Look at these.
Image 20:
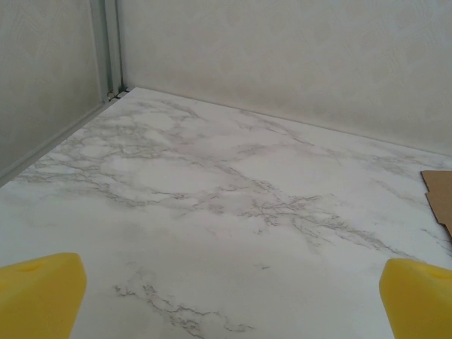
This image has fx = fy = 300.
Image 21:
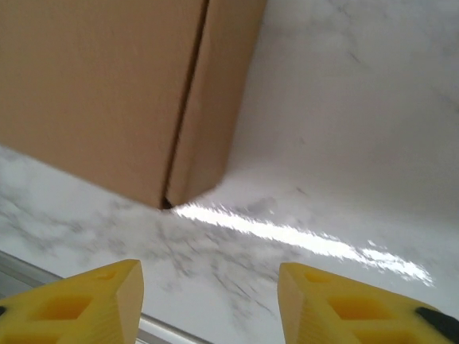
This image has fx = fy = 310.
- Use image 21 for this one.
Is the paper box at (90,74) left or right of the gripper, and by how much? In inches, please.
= left by 2.1
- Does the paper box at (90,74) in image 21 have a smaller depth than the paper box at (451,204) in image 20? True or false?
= true
